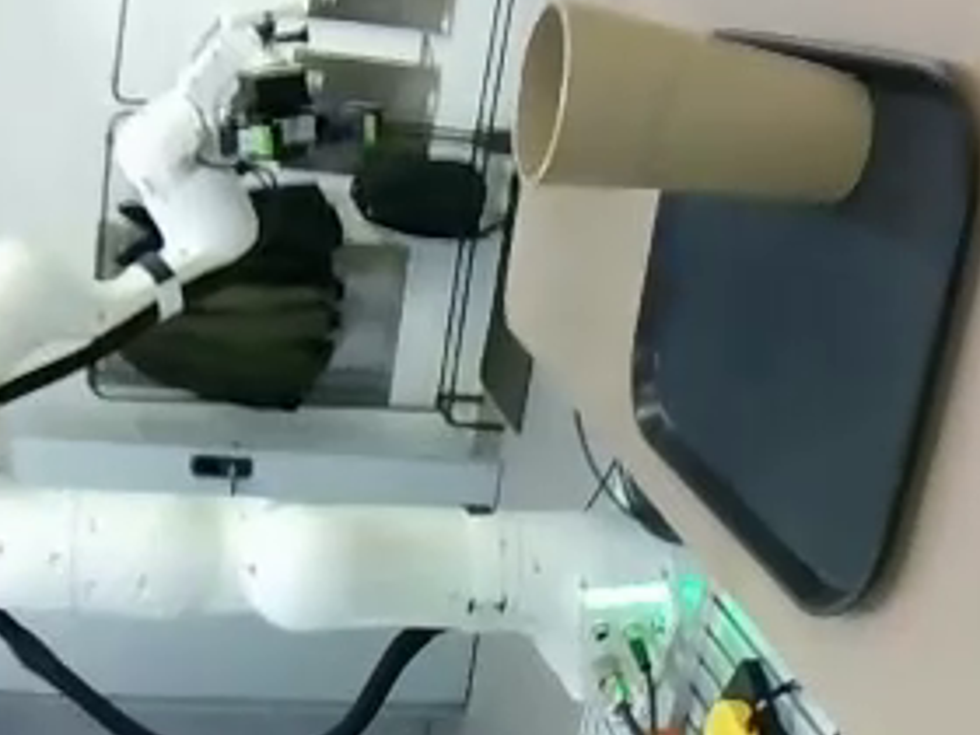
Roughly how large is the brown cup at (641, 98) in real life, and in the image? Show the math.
True size ≈ 17.1 cm
Endpoints: (518, 90), (871, 114)
Apparent size = √((871 - 518)² + (114 - 90)²) = 354 px
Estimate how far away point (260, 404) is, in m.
4.34
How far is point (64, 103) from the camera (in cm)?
403.6
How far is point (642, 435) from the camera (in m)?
0.81
